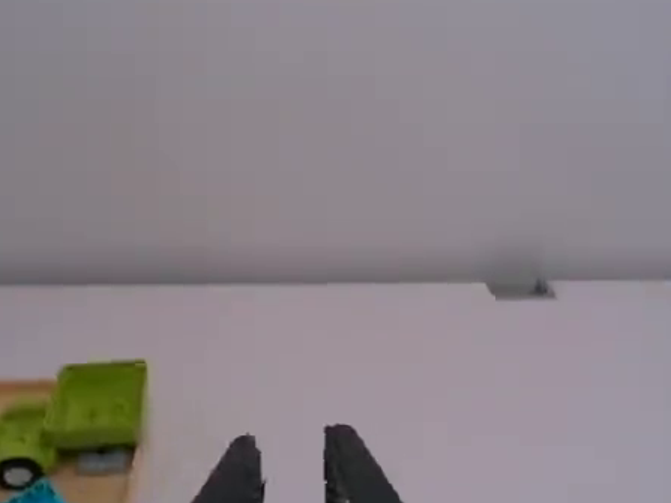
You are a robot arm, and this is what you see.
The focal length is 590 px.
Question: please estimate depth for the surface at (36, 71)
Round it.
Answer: about 20 in

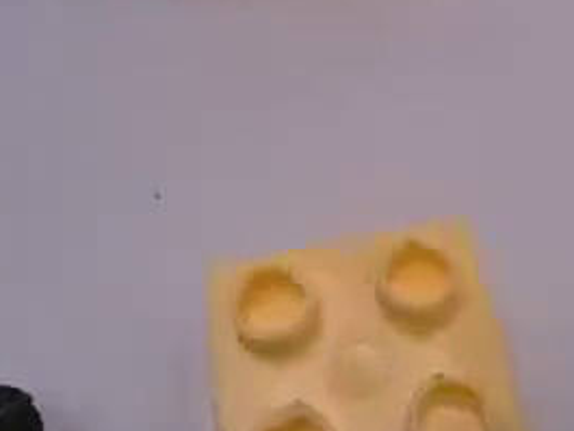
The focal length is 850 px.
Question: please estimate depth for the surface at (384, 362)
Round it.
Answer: about 4 in

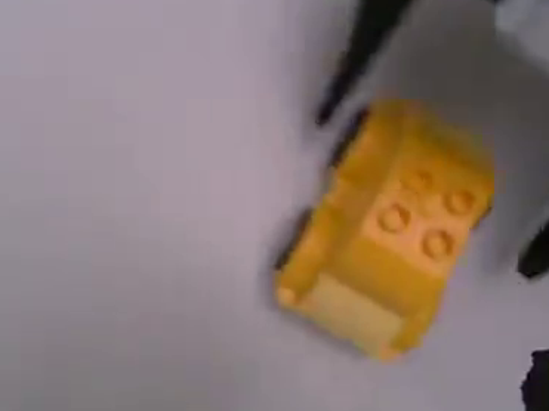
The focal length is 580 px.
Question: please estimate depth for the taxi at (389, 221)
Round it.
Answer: about 9 in

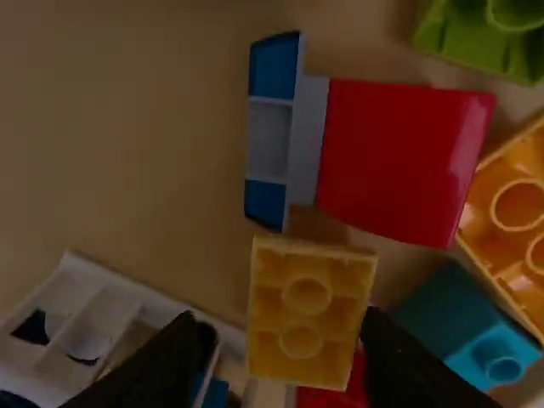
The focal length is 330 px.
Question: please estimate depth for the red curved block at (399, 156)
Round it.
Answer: about 3 in

